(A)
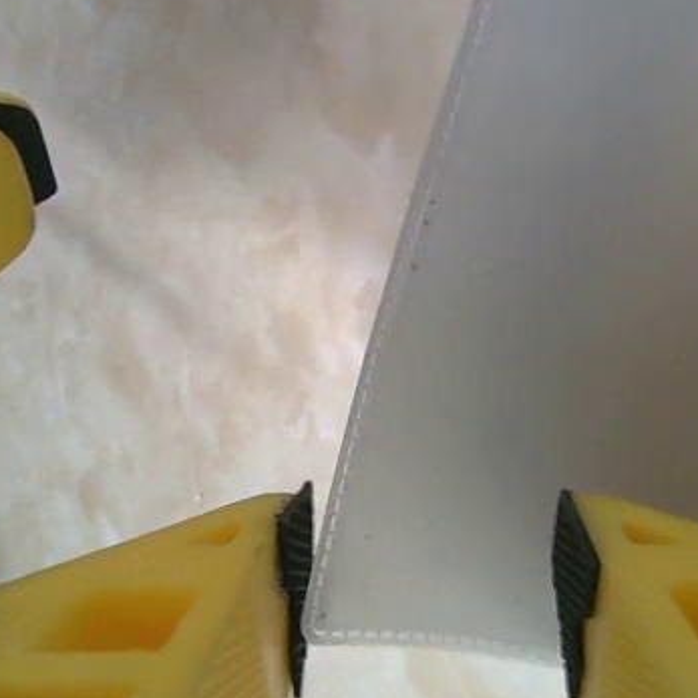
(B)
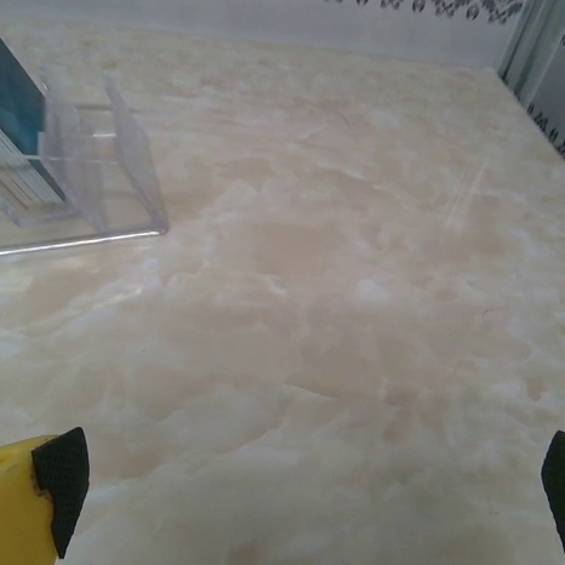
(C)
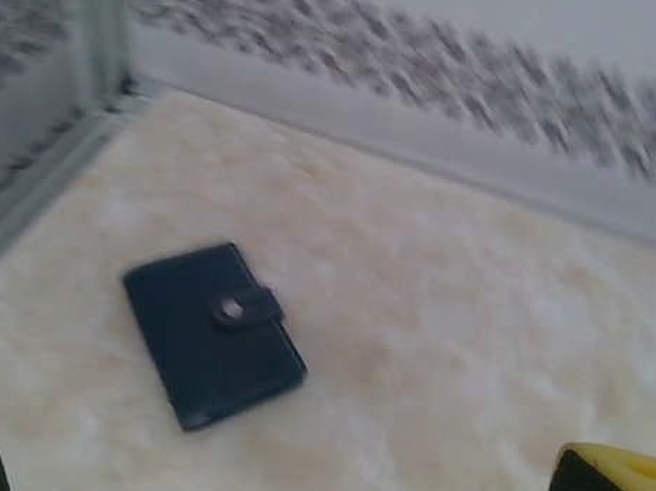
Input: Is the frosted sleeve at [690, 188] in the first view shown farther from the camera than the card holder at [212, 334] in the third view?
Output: No.
